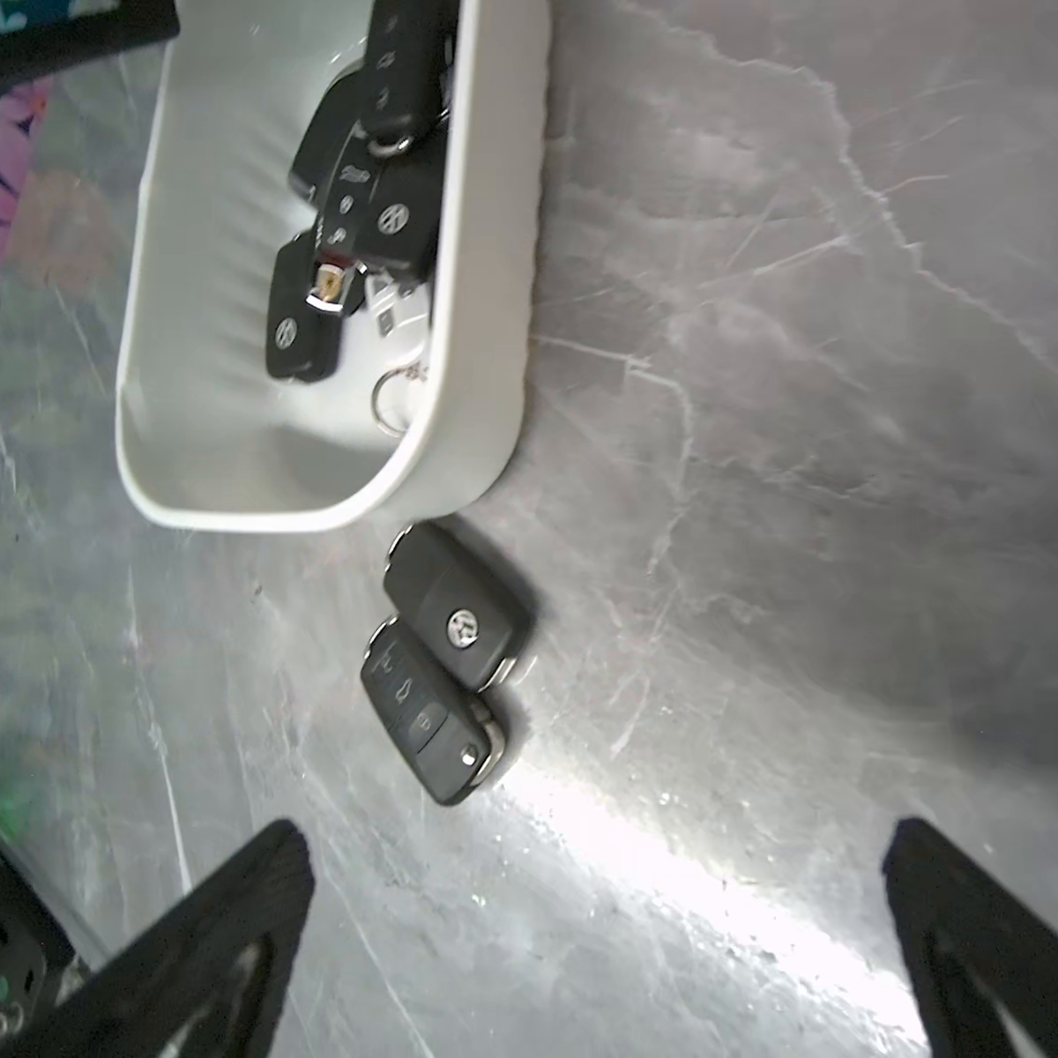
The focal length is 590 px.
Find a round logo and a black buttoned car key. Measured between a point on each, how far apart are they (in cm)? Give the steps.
Round logo: pixel (461, 626), depth ≈ 21.2 cm
Black buttoned car key: pixel (302, 336), depth ≈ 26.5 cm
Difference across the image ≈ 13.8 cm
Depth difference = 26.5 - 21.2 = 5.3 cm
Total distance = sqrt(difference across the image^2 + depth difference^2) = sqrt(13.8^2 + 5.3^2) = 14.8 cm
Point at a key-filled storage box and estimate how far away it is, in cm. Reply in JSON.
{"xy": [244, 450], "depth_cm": 26.4}
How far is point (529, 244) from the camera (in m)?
0.225
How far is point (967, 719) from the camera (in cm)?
15.8
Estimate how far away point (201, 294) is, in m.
0.260
